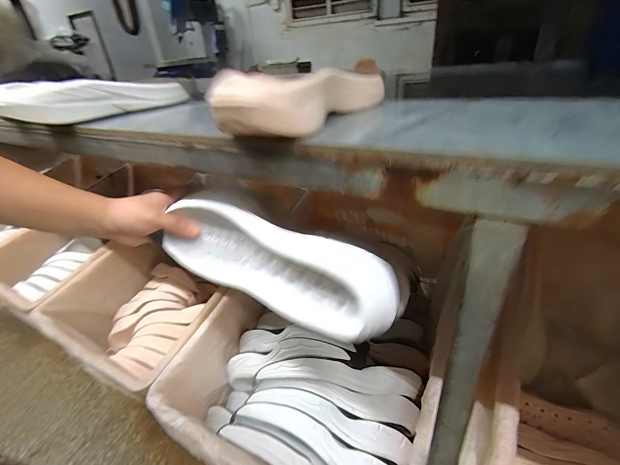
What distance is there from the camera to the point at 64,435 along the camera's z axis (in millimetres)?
1013

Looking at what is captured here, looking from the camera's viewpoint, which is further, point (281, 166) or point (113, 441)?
point (113, 441)

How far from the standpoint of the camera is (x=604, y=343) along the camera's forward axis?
2.309ft

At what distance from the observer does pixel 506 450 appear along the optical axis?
0.399m

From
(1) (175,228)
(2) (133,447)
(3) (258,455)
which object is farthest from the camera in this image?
(2) (133,447)

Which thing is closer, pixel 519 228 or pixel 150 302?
pixel 519 228

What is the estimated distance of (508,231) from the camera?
19.9 centimetres

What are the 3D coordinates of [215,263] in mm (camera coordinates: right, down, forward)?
(-125, 40, 417)

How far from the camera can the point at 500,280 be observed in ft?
0.706

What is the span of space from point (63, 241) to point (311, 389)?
3.466 feet

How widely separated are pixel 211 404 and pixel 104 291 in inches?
18.90

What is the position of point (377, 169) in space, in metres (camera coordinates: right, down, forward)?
(0.047, -0.044, 0.221)

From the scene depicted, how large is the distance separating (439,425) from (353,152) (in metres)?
0.285

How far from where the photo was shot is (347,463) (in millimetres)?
510

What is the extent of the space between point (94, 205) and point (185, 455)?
88.2cm

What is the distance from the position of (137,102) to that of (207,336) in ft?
1.476

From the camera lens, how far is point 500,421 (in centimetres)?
42.2

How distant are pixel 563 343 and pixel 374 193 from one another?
822 mm

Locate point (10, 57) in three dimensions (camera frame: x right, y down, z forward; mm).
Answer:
(-1261, -739, 1332)

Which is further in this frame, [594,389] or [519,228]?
[594,389]

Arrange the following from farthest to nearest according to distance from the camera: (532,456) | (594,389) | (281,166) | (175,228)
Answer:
(594,389)
(532,456)
(175,228)
(281,166)

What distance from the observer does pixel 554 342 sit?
30.30 inches

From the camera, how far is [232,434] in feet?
1.652
